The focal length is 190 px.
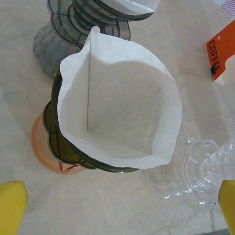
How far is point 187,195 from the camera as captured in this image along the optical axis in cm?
38.3

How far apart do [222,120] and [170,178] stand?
0.252 meters

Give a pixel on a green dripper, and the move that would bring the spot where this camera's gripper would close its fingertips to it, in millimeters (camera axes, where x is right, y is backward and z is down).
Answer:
(65, 154), offset (-55, -103, 2)

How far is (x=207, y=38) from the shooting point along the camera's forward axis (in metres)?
0.580

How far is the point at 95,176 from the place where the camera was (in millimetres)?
299

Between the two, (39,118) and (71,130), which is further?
(39,118)

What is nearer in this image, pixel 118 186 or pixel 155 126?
pixel 155 126

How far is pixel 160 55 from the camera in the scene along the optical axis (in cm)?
44.9

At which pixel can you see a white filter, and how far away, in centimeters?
[119,112], 19.7 centimeters

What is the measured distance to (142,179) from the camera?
1.111 feet

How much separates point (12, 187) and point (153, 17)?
49.6cm

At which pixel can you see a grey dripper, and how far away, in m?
(58, 34), 0.220 m

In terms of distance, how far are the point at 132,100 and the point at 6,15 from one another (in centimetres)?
25.3

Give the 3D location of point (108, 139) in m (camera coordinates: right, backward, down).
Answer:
(-0.009, -0.194, 0.022)

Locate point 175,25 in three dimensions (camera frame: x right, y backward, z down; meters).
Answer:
(0.158, -0.512, -0.247)

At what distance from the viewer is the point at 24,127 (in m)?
0.267

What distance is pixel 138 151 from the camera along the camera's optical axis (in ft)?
0.537

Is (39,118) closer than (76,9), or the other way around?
(76,9)

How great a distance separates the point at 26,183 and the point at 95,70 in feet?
0.604

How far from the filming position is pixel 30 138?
10.52 inches
